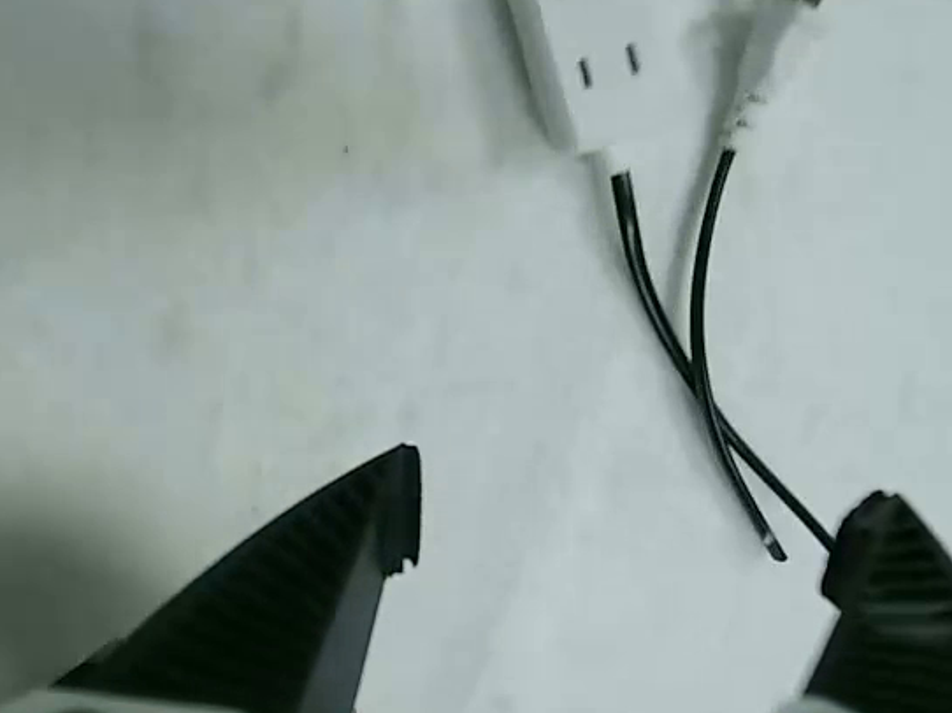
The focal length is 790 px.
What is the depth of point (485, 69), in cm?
21.7
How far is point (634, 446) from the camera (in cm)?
24.4
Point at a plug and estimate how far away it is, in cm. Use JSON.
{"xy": [575, 0], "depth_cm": 20.2}
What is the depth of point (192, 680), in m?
0.08
